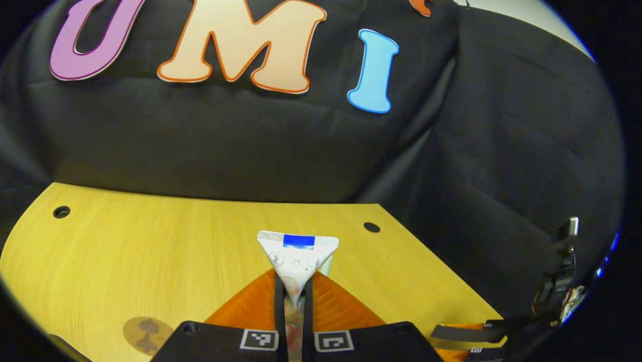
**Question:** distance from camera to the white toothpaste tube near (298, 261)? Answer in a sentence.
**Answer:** From where the picture was taken, the white toothpaste tube near (298, 261) is about 12.6 cm away.

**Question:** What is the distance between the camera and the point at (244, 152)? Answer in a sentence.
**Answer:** The point at (244, 152) appears at a camera distance of 52.0 cm.

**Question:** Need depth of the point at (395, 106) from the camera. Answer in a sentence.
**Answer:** In camera coordinates, the point at (395, 106) has a depth of 63.2 cm.

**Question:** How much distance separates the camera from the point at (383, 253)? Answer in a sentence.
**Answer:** From the viewpoint of this photo, the point at (383, 253) is 50.5 cm away.

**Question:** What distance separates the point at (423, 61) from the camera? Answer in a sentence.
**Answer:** The point at (423, 61) lies at roughly 60.1 cm from the camera.

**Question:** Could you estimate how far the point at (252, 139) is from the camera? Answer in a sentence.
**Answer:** The range from the camera to the point at (252, 139) is 51.2 cm.

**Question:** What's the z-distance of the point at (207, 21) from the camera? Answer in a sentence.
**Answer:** From the viewpoint of this photo, the point at (207, 21) is 30.2 cm away.

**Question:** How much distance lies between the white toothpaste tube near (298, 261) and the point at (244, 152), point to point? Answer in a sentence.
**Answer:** From the white toothpaste tube near (298, 261) to the point at (244, 152) it is 45.3 cm.

